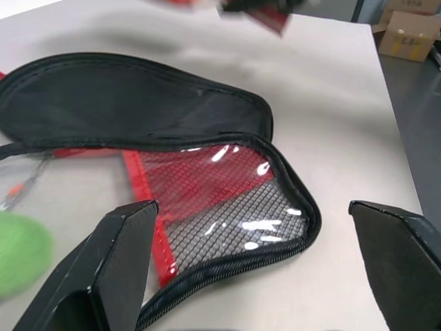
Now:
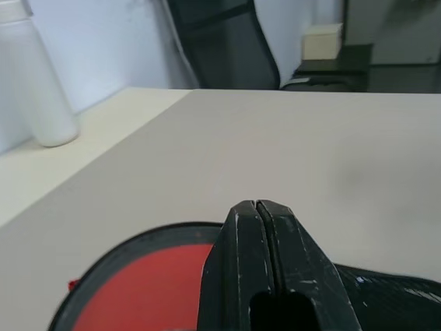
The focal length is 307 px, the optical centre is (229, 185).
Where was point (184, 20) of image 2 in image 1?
out of view
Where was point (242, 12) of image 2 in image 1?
out of view
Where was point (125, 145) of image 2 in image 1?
[39, 16]
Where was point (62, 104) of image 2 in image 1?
out of view
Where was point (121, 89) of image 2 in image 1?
out of view
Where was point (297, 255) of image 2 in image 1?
on the gripper
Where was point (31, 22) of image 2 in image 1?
out of view
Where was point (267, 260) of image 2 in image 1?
on the gripper
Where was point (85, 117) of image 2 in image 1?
out of view
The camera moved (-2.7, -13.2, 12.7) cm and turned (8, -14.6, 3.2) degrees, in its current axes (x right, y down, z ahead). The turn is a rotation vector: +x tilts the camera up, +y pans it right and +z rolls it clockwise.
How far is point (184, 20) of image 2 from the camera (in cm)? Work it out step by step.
In image 1: out of view, so can't triangulate
Depth by eye ≈ 89.9 cm
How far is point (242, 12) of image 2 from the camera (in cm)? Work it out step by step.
In image 1: out of view, so can't triangulate
Depth by eye ≈ 103.0 cm
